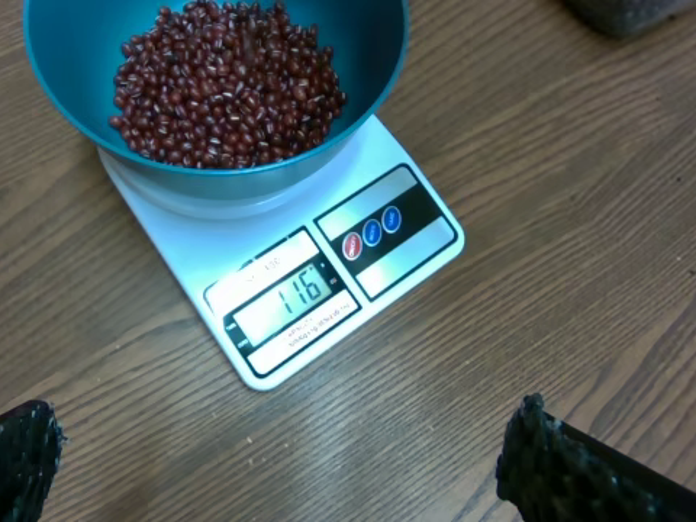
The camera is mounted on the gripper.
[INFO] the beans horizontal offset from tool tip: Left by 3.4 cm.
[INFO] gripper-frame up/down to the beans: Up by 5.0 cm.
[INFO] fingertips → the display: 15.9 cm.
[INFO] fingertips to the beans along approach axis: 18.9 cm.
